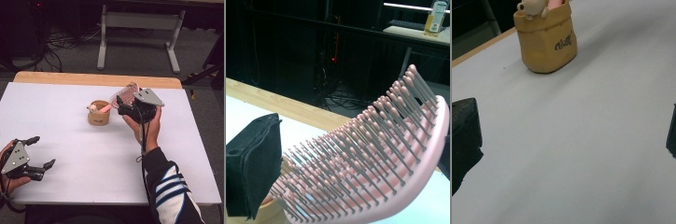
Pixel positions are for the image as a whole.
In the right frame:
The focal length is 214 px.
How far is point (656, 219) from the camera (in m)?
0.131
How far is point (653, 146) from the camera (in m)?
0.172
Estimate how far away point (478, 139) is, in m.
0.096
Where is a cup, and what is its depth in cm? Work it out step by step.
Position in the image: (547, 41)
Edge pixels: (519, 40), (573, 29)
Apparent span = sqrt((573 - 519)**2 + (40 - 29)**2) = 55 px
Real span ~ 7.5 cm
Distance from the camera = focal length * real span / apparent span = 214 * 7.5 / 55 = 29.2 cm
